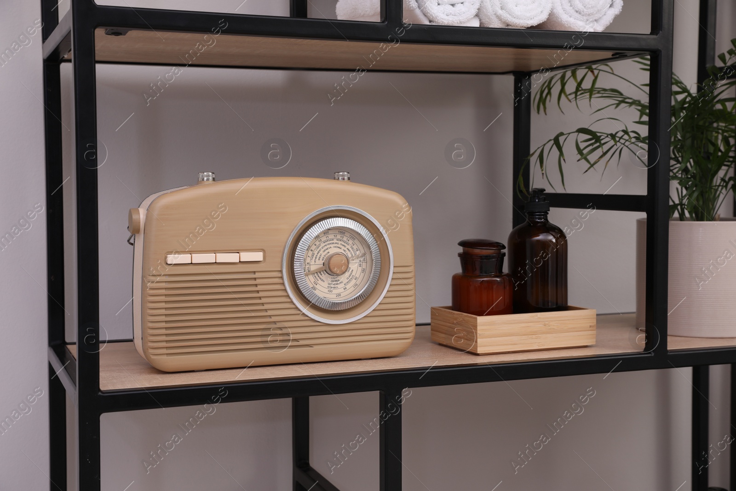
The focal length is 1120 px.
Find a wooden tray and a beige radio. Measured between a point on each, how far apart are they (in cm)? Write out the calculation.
Wooden tray: at (513, 331), depth ~ 122.6 cm
Beige radio: at (272, 274), depth ~ 112.7 cm
Offset across the image ~ 26.4 cm
Depth offset = 122.6 - 112.7 = 9.9 cm
Straight-line distance = sqrt(offset across the image**2 + depth offset**2) = sqrt(26.4**2 + 9.9**2) = 28.2 cm
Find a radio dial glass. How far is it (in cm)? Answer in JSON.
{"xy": [336, 263], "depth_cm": 115.1}
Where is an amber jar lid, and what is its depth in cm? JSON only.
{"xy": [480, 246], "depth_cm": 123.9}
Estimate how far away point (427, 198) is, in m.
1.500
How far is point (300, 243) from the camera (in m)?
1.136
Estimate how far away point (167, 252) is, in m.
1.087
